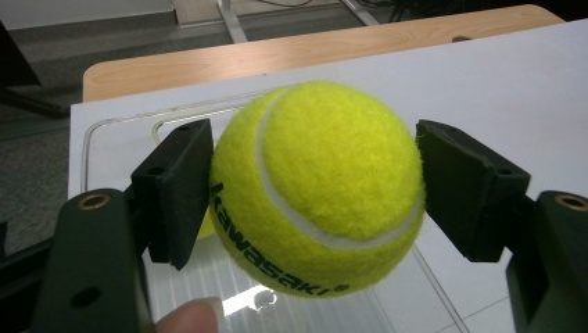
Operator: What's the distance from my viewpoint to the spot at (560, 75)?
Robot: 16.1 inches
Operator: the spot at (524, 99) or the spot at (232, 207) nearer to camera
Robot: The spot at (232, 207)
Operator: Estimate the camera's range to the spot at (89, 225).
Robot: 2.5 inches
Operator: What is the depth value of the spot at (535, 142)?
Robot: 12.9 inches
Operator: Is the gap between the camera and the spot at (470, 72) smaller than 30 inches?
Robot: Yes
Operator: What's the z-distance of the spot at (545, 120) from the camera?
Robot: 13.8 inches
Operator: How far would I have to move to get from the spot at (470, 72) to the spot at (535, 142) in a straight line?
Robot: 4.7 inches
Operator: How far is the spot at (89, 225) from the spot at (560, 75)?
Robot: 21.8 inches
